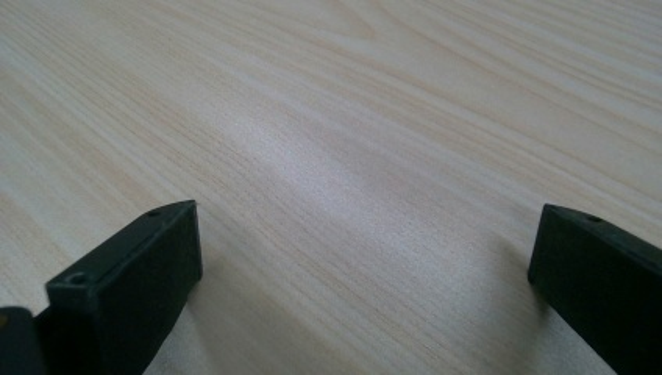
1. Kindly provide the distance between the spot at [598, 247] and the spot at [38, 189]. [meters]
0.154 metres
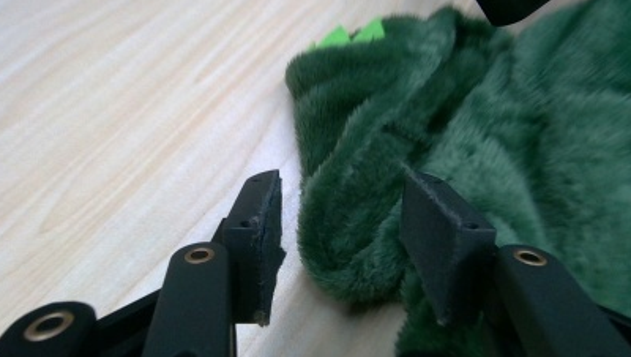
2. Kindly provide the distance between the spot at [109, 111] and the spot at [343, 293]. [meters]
0.150 metres
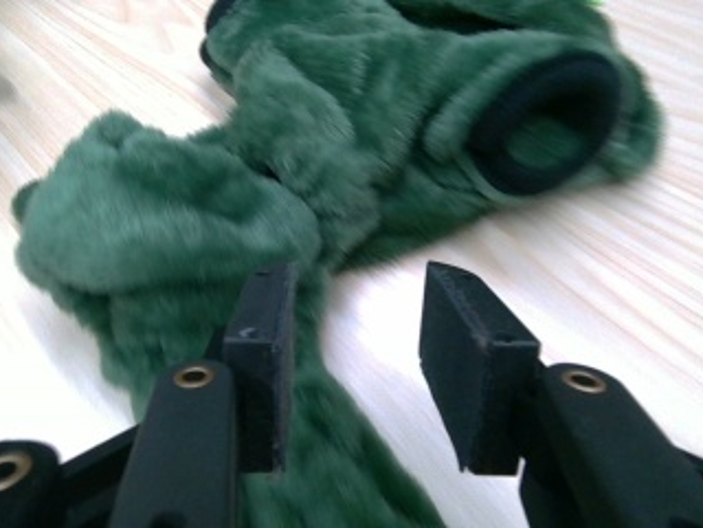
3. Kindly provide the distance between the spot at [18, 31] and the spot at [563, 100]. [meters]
0.278 metres
